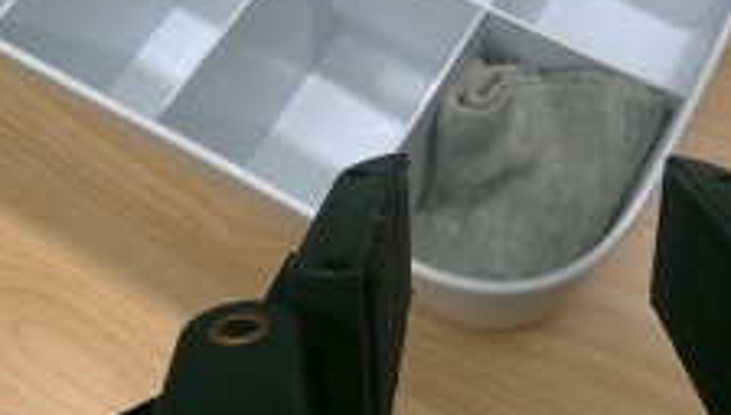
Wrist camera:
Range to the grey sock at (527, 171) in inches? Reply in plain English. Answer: The camera sees the grey sock at (527, 171) at a depth of 8.0 inches.
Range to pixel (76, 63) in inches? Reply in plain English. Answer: The camera sees pixel (76, 63) at a depth of 9.9 inches.
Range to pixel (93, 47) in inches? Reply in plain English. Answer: The camera sees pixel (93, 47) at a depth of 10.0 inches.
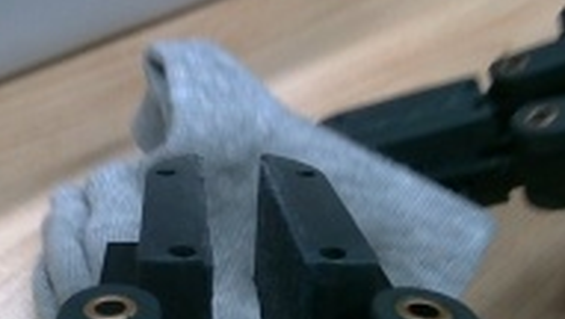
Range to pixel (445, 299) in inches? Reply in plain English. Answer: The camera sees pixel (445, 299) at a depth of 2.8 inches.
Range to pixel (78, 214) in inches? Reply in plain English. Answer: The camera sees pixel (78, 214) at a depth of 5.2 inches.
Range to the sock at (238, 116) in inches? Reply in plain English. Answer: The camera sees the sock at (238, 116) at a depth of 4.6 inches.
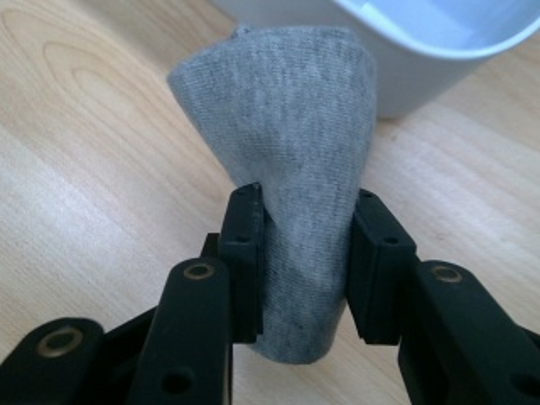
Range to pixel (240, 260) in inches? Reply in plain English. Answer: The camera sees pixel (240, 260) at a depth of 2.9 inches.
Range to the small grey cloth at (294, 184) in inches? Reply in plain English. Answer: The camera sees the small grey cloth at (294, 184) at a depth of 3.3 inches.
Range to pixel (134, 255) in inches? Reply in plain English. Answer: The camera sees pixel (134, 255) at a depth of 7.2 inches.
